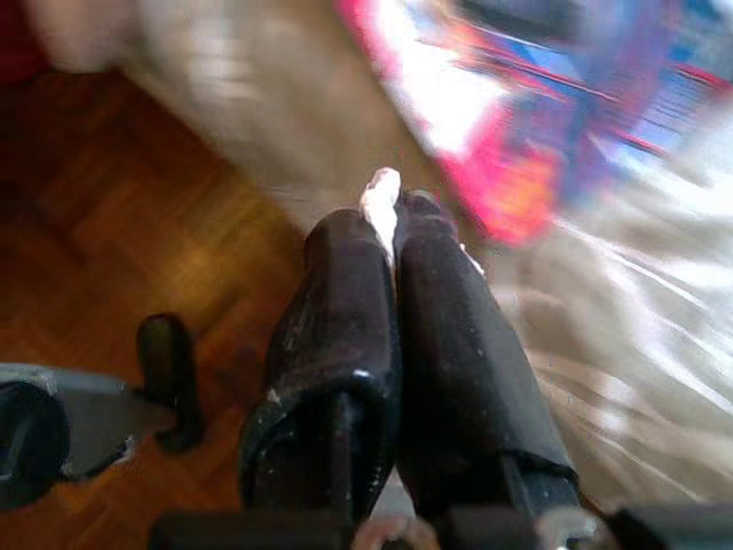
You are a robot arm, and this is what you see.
- If I'm looking through this camera, how far away is the book located at (550, 127), in cm? Leave out the unit.
= 21.0
- Could you estimate how far the surface at (574, 191) is from the camera, in cm? Leave out the unit.
= 21.3
- What depth does the camera see the surface at (706, 252) at, in cm? Leave out the unit.
= 22.6
- Distance, the surface at (680, 94) to the book located at (550, 127), in cm? Leave out the unit.
= 6.3
- If I'm looking through this camera, how far away is the surface at (680, 94), in cm? Leave out the unit.
= 21.0
- Measure how far the surface at (574, 191) and the surface at (706, 252) are from each other. In cm, please. Leave out the unit.
= 7.8
- How far does the camera sit from the surface at (647, 165), in cm? Leave out the unit.
= 21.8
